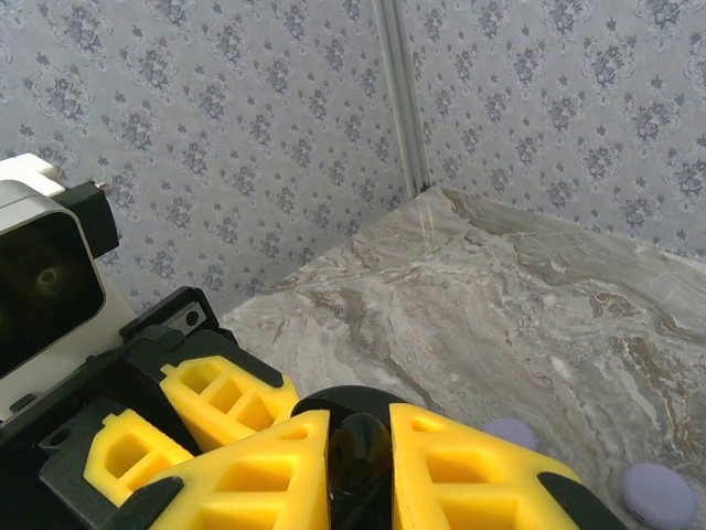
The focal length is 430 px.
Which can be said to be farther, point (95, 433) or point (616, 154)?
point (616, 154)

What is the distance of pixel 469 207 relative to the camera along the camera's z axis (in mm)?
781

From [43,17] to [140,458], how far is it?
1.928ft

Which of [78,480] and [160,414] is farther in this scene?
[160,414]

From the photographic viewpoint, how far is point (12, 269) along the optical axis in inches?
4.40

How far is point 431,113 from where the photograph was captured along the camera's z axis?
0.812 metres

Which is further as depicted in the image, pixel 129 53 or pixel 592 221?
pixel 592 221

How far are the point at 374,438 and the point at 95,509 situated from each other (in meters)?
0.073

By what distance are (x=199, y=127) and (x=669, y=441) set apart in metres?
0.672

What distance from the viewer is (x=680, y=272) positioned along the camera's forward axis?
533mm

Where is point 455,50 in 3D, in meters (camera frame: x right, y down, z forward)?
(0.162, -0.349, 0.697)

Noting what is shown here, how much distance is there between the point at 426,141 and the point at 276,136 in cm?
31.4

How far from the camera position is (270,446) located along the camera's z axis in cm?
7.3

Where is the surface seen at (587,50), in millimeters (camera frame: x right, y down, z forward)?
(293, -270, 538)

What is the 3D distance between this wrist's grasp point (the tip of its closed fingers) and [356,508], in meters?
0.022

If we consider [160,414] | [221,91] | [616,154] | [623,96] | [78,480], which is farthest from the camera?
[221,91]

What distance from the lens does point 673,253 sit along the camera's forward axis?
563 mm

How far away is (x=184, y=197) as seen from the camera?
65.4cm

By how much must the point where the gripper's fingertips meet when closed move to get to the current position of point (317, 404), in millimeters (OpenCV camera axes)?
(-10, -1, 12)

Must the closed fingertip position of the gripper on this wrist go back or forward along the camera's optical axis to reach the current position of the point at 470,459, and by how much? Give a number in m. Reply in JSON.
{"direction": "back", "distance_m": 0.022}

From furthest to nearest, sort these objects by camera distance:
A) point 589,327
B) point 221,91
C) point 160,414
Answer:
point 221,91 > point 589,327 > point 160,414

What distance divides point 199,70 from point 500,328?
540mm

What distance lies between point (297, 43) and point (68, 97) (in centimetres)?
33.4

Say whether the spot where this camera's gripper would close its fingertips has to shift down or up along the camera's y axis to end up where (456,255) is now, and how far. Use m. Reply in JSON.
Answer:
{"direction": "up", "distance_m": 0.049}

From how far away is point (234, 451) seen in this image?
0.072 meters

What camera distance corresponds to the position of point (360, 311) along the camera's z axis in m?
0.619

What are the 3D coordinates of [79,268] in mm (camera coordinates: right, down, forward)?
(-83, 1, 128)
